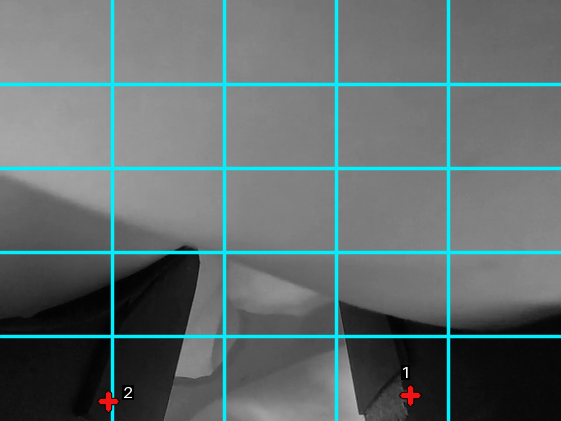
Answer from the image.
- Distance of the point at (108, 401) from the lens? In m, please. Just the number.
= 0.076
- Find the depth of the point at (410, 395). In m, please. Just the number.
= 0.069
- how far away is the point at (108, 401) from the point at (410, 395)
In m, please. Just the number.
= 0.065
